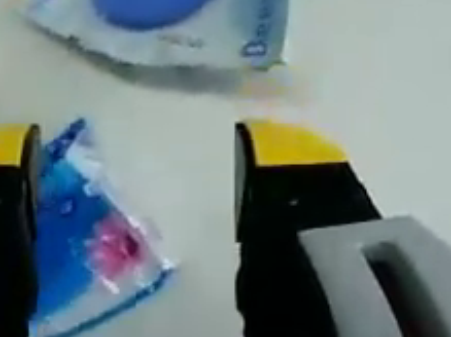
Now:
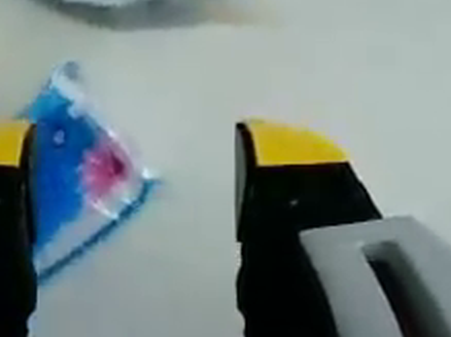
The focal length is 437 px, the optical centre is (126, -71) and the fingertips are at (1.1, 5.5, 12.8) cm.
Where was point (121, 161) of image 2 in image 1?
[136, 242]
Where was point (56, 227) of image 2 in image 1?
[61, 298]
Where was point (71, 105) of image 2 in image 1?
[85, 183]
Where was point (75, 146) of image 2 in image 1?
[84, 219]
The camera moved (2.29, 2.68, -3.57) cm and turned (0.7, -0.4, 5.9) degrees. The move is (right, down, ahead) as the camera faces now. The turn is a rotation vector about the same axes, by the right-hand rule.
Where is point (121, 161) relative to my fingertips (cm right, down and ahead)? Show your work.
In image 1: (136, 242)
Lens distortion: too large to triangulate
Depth ≈ 19.3 cm
Right of the camera ≈ -0.2 cm
Down from the camera ≈ 11.4 cm
From the fingertips = (right, down, depth) − fingertips = (-0.2, 11.4, 19.3) − (1.1, 5.5, 12.8) = (-1.3, 5.9, 6.5) cm
If I closed now, would that point be between the fingertips? no
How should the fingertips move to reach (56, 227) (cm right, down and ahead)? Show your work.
In image 1: (61, 298)
Lens distortion: too large to triangulate
Depth ≈ 18.3 cm
Right of the camera ≈ -3.5 cm
Down from the camera ≈ 15.2 cm
From the fingertips = (right, down, depth) − fingertips = (-3.5, 15.2, 18.3) − (1.1, 5.5, 12.8) = (-4.6, 9.7, 5.5) cm
If I closed now, would that point be between the fingertips? no
